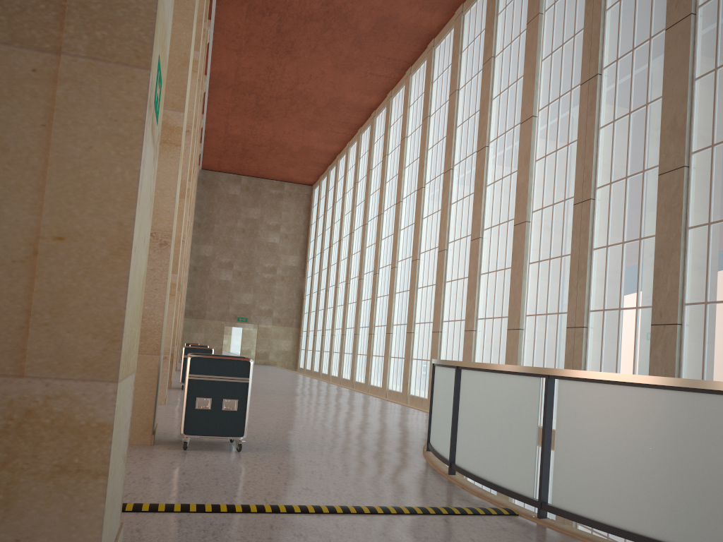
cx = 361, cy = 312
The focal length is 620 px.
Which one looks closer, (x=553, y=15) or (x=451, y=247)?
(x=553, y=15)

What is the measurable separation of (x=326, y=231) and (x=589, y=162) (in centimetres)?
3601

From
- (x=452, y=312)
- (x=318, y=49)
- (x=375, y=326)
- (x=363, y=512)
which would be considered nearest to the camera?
(x=363, y=512)

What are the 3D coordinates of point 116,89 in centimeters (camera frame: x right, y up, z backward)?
(-159, 145, -407)

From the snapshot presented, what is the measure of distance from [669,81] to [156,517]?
14420mm

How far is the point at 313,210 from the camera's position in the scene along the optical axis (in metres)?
58.8

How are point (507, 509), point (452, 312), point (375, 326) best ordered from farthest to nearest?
point (375, 326) > point (452, 312) > point (507, 509)

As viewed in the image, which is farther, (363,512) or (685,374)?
(685,374)

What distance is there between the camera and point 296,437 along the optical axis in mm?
12483

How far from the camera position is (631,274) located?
1534 centimetres

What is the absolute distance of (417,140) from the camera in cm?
3179

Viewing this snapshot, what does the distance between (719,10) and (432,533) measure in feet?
43.3

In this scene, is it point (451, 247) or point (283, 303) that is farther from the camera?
point (283, 303)

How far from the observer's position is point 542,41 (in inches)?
808

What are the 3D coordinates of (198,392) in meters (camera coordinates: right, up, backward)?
(-2.63, -1.30, -10.06)

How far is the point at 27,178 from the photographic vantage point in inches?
155

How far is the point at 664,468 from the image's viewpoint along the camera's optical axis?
6.01m

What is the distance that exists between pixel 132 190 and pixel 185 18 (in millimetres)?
8001

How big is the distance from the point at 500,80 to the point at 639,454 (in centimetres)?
2000

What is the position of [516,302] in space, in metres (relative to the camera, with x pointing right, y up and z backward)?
(5.04, 0.31, -20.32)

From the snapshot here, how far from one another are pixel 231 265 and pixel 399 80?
1084 inches

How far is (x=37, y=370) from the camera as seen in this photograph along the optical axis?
3.87 meters

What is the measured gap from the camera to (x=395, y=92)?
3618cm
